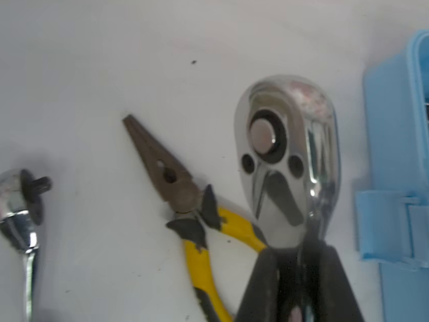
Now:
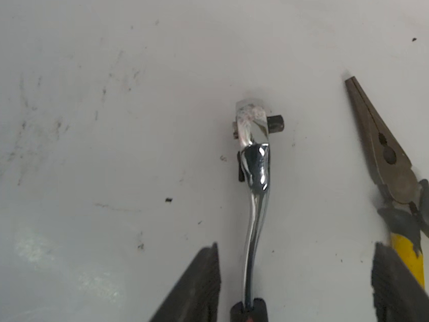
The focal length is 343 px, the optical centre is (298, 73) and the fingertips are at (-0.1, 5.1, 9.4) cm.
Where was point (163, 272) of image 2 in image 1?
out of view
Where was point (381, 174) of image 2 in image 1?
[163, 194]
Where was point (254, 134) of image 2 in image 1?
[13, 203]
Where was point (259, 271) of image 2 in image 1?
[52, 314]
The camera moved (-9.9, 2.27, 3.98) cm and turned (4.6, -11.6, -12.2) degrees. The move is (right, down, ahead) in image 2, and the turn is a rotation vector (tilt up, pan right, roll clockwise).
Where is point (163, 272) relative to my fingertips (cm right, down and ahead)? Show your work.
Same point in image 1: out of view, so can't triangulate
Estimated depth: about 15.2 cm
Right of the camera: about -6.0 cm
Down from the camera: about 8.3 cm
Offset = (right, down, depth) - fingertips = (-6.0, 8.3, 15.2) - (-0.1, 5.1, 9.4) = (-5.9, 3.2, 5.8) cm
Between the fingers? no
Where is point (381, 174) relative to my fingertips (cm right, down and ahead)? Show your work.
Same point in image 1: (163, 194)
Lens distortion: small
Corrected for the turn = (163, 194) rotated by (-4.6, 11.6, 12.2) degrees = (211, 194)
Shift in x = 211 - 381 = -170 px
Pixels from centre = 211 - 298 = -87 px
Depth = (focal length * move right - pixels from centre * move ahead) / shift = (343 * (-9.9) - (-87) * 3.98) / (-170) = (-3395.7 - (-346.26)) / (-170) = -3049.44 / (-170) = 17.9 cm
Right of the camera: about 4.4 cm
Down from the camera: about 4.9 cm
Offset = (right, down, depth) - fingertips = (4.4, 4.9, 17.9) - (-0.1, 5.1, 9.4) = (4.5, -0.2, 8.5) cm
Between the fingers? no
